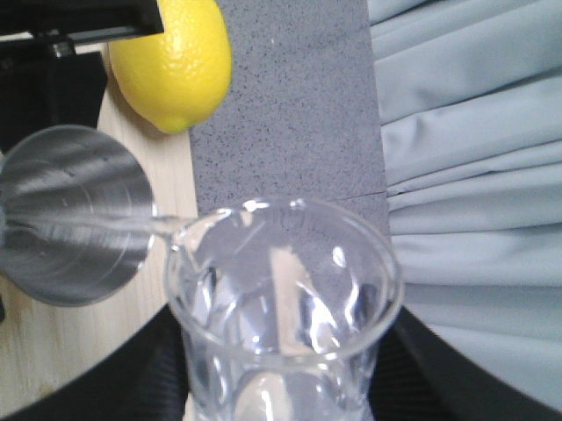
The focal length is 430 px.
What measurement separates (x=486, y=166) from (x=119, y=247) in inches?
16.76

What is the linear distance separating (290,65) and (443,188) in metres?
0.226

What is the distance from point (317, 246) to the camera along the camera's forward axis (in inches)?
4.34

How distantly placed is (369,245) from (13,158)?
0.658 ft

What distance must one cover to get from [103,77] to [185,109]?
0.096 metres

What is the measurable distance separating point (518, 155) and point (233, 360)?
440 millimetres

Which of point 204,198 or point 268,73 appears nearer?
point 204,198

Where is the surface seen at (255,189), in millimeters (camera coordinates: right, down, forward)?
(-25, -10, 362)

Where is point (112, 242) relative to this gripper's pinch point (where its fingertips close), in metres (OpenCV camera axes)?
(-0.051, -0.020, 0.010)

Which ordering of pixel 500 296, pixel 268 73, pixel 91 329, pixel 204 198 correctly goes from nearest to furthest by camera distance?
pixel 91 329, pixel 204 198, pixel 268 73, pixel 500 296

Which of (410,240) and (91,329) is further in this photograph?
(410,240)

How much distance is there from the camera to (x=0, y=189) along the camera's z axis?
0.107 metres

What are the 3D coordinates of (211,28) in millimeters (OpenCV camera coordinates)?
(-39, -91, 228)

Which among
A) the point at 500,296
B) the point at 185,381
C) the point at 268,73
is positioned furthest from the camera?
the point at 500,296

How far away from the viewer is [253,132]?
366mm

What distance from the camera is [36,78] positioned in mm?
123

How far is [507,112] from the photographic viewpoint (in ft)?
1.486

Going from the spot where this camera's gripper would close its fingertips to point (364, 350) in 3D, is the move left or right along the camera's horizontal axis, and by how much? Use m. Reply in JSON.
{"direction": "right", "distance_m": 0.019}

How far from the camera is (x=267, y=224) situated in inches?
4.28

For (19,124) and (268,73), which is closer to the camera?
(19,124)

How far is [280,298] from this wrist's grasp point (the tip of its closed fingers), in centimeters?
0.5

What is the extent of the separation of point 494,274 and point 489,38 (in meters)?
0.250

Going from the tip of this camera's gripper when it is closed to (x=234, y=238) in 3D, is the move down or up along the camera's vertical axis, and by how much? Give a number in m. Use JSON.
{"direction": "up", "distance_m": 0.023}

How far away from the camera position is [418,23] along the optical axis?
0.502m

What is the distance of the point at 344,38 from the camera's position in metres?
0.492

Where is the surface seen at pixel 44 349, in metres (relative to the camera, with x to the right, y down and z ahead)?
(-0.119, 0.074, 0.216)

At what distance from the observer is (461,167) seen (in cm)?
47.7
